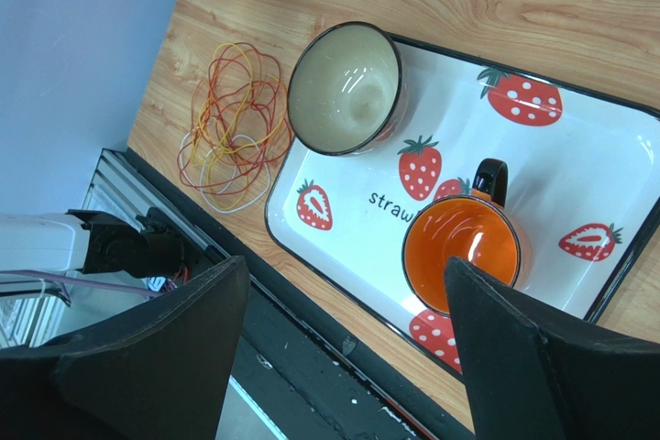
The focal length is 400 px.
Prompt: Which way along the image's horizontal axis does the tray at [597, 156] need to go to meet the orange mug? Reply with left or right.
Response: Left.

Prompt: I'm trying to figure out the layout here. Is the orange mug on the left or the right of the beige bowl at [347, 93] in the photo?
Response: Right.

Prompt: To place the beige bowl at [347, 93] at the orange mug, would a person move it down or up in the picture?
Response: Down.

